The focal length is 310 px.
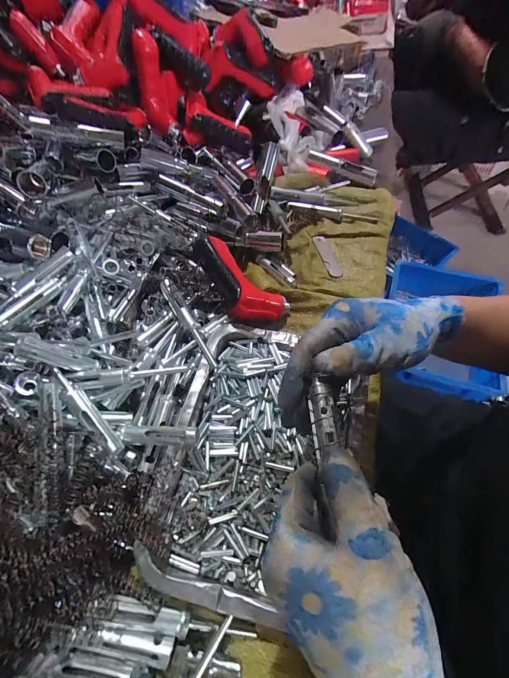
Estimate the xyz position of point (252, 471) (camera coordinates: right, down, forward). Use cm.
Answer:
(-0.1, 12.9, 30.1)

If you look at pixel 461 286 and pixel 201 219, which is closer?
pixel 201 219

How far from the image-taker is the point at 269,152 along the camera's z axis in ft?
1.613

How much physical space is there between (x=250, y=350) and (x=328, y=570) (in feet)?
0.776

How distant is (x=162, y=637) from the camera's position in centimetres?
23.3

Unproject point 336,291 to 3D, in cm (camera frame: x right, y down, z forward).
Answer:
(10.8, -6.2, 40.6)

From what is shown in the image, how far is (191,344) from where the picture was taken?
353 millimetres

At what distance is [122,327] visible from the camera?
0.378 m

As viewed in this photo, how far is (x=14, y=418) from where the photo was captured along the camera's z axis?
10.89 inches

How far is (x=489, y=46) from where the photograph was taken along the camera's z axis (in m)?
0.860

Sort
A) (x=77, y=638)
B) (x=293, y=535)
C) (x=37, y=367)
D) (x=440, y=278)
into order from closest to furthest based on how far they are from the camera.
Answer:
(x=293, y=535) → (x=77, y=638) → (x=37, y=367) → (x=440, y=278)

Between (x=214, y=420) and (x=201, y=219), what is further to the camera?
(x=201, y=219)

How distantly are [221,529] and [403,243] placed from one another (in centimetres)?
117.9

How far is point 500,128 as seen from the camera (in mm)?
969

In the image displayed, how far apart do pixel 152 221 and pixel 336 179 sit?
0.311 meters

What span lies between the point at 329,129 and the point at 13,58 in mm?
494

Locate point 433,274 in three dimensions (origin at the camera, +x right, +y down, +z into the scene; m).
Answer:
(0.484, -0.174, 0.838)

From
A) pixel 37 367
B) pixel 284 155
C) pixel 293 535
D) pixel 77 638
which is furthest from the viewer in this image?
pixel 284 155

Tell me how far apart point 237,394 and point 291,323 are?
0.407 ft

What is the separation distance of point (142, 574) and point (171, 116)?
65.3cm

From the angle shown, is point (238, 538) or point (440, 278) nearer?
point (238, 538)

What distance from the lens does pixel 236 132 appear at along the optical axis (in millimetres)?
516

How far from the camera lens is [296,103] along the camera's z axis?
58.6 cm
